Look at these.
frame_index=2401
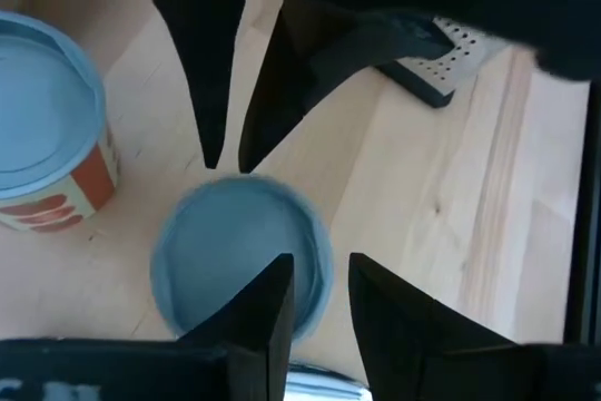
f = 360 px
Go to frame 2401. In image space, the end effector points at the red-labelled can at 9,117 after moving up.
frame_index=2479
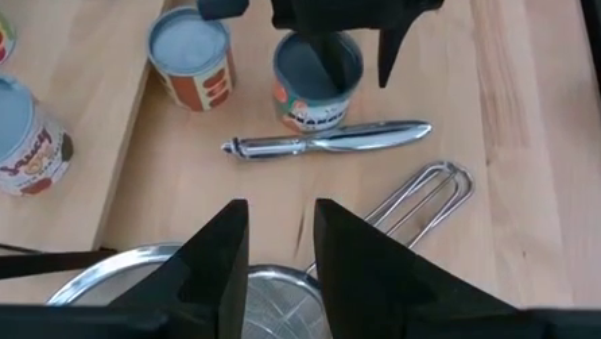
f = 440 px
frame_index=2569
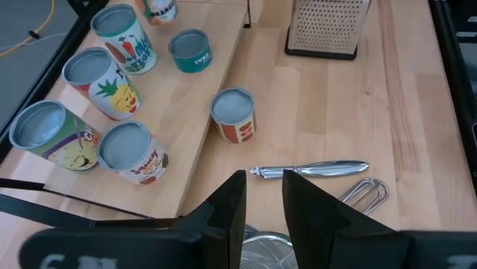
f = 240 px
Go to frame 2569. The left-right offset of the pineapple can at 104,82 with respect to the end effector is 18.0 cm to the left.
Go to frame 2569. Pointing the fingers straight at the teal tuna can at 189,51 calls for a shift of 9.2 cm to the left and 5.3 cm up.
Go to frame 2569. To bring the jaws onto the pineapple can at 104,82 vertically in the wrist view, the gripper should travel 1.8 cm up.
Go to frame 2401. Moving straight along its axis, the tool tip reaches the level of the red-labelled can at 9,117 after 2.6 cm.
